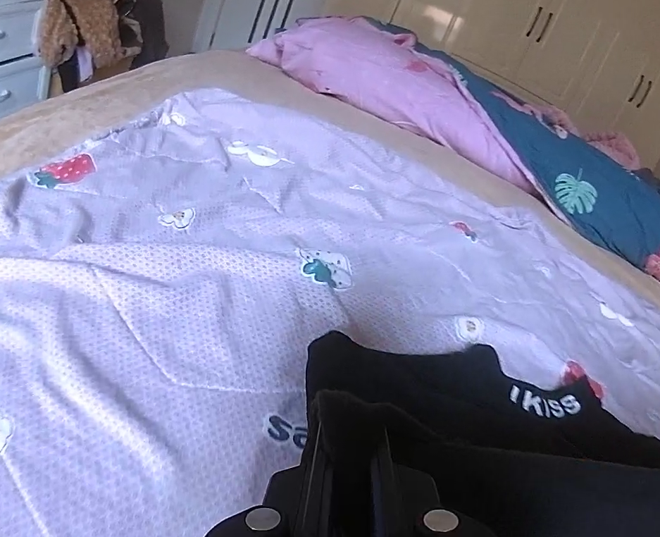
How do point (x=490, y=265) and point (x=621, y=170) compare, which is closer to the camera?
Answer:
point (x=490, y=265)
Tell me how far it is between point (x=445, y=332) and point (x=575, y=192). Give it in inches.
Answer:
31.5
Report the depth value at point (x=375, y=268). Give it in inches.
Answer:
17.1
